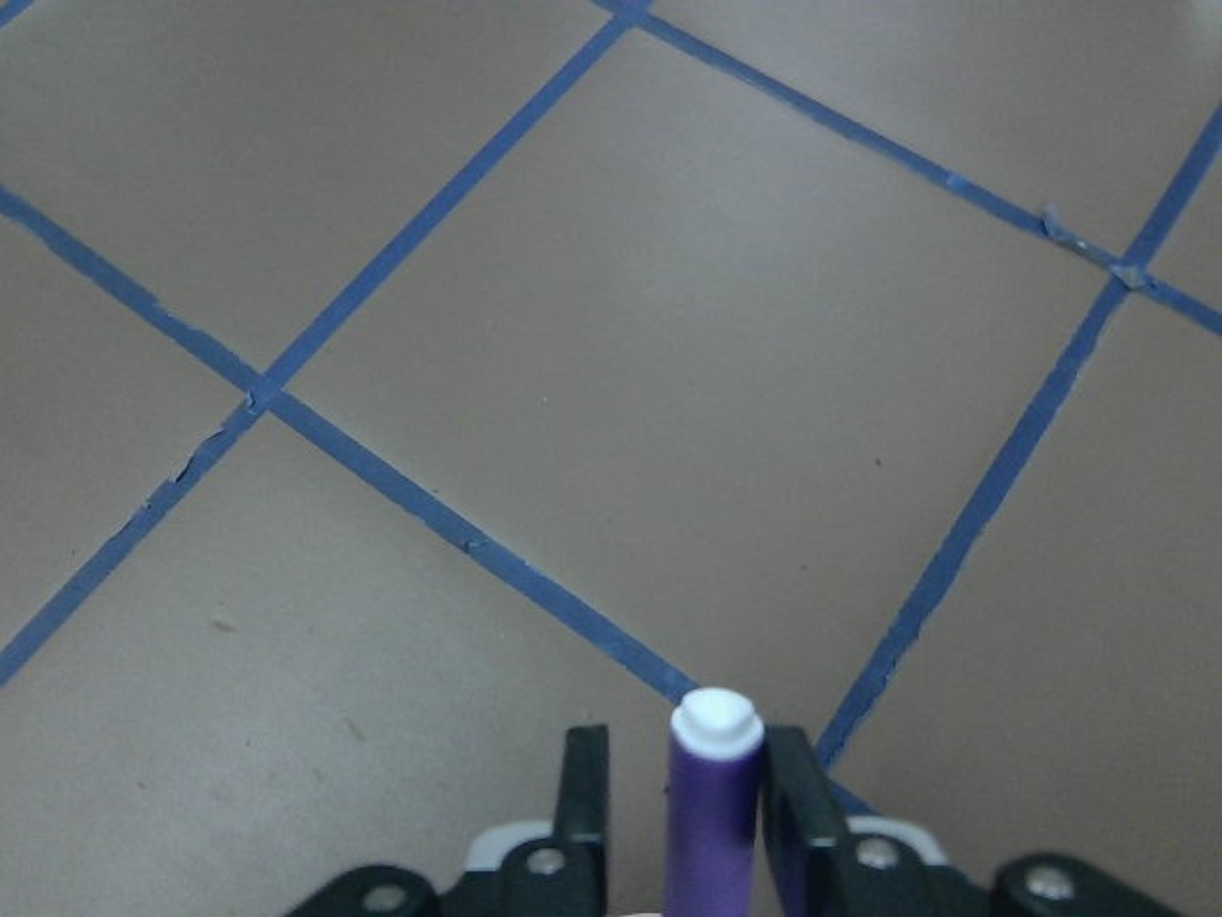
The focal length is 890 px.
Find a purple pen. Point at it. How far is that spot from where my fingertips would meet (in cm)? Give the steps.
Where the fingertips would meet: at (684, 779), depth ≈ 16.0 cm
Purple pen: at (715, 725), depth ≈ 14.7 cm
Forward = object depth - fingertip depth = 14.7 - 16.0 = -1.3 cm
Right of the fingertips ≈ 0.4 cm
Down from the fingertips ≈ -1.4 cm
Straight-line distance = √(forward² + right² + down²) = √((-1.3)² + 0.4² + (-1.4)²) = 2.0 cm
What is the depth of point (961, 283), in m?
0.354
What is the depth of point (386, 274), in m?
0.358
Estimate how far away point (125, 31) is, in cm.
40.9
